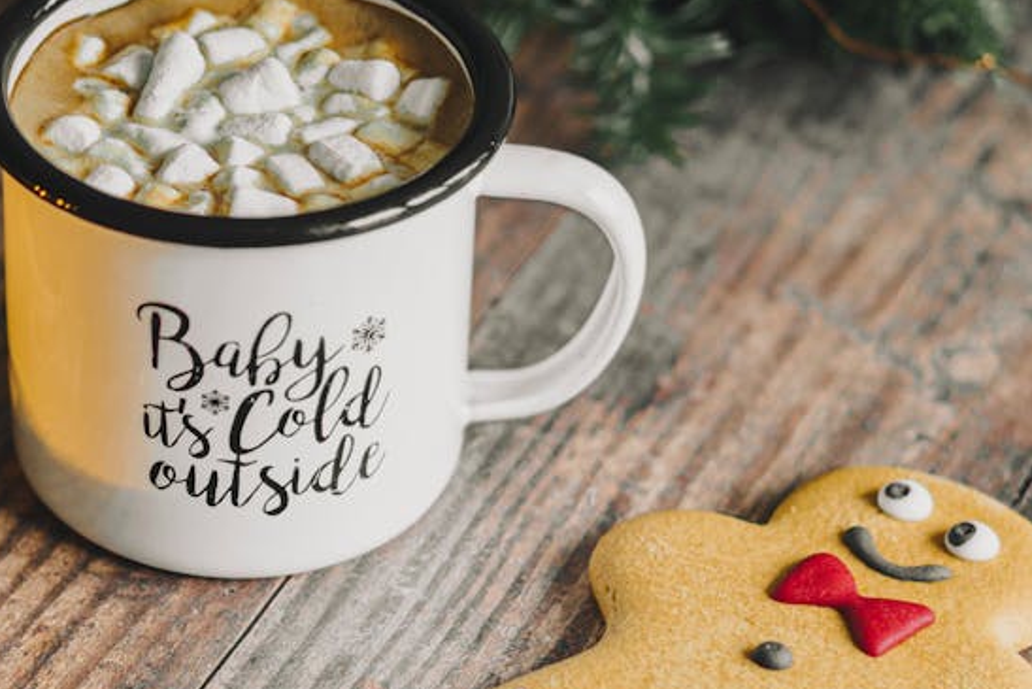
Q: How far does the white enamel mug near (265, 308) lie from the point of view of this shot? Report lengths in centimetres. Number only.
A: 49
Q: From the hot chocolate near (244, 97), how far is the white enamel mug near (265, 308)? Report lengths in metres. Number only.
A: 0.04
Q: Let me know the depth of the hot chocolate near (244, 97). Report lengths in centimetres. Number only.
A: 51
